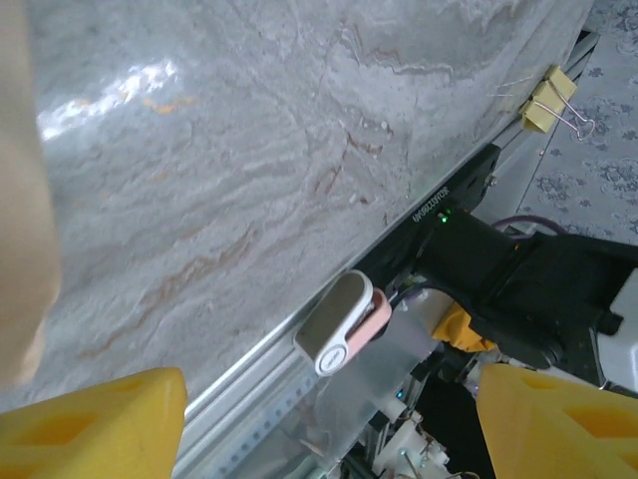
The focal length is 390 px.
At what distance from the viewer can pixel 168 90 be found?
0.10 m

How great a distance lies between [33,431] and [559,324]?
245mm

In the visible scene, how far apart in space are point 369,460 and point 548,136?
676 millimetres

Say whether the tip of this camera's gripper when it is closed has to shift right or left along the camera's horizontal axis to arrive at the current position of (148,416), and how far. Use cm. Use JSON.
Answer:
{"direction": "left", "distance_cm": 3.6}

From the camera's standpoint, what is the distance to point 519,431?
2.91 inches

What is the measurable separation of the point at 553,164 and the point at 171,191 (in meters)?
0.56

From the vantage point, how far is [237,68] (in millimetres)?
114

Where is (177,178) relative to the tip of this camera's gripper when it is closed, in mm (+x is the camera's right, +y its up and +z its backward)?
(-46, 54, -27)

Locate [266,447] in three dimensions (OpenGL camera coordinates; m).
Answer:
(-0.049, -0.179, -0.335)

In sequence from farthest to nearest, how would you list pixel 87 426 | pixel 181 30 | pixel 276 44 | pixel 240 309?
pixel 240 309, pixel 276 44, pixel 181 30, pixel 87 426

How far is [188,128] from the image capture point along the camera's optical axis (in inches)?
4.47

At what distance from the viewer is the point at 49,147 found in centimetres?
8.9

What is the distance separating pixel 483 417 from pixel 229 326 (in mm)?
128

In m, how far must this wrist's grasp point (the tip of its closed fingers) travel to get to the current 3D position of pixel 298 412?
0.28

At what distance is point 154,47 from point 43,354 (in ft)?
0.32

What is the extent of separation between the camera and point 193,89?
10.8 cm

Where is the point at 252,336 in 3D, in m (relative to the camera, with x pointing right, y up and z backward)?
(-0.038, -0.052, -0.210)

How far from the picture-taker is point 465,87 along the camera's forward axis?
0.24 meters

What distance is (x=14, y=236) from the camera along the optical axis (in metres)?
0.09

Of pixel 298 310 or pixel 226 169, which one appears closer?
pixel 226 169

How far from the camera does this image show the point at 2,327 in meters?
0.10

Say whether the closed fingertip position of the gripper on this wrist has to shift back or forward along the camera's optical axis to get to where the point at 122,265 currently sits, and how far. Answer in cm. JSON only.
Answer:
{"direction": "forward", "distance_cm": 2.9}

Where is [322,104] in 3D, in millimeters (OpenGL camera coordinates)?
(-1, 52, -150)

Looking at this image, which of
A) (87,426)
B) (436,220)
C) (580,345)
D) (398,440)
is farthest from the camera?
(398,440)

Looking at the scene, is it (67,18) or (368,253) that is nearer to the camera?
(67,18)

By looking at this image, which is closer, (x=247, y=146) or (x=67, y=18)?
(x=67, y=18)
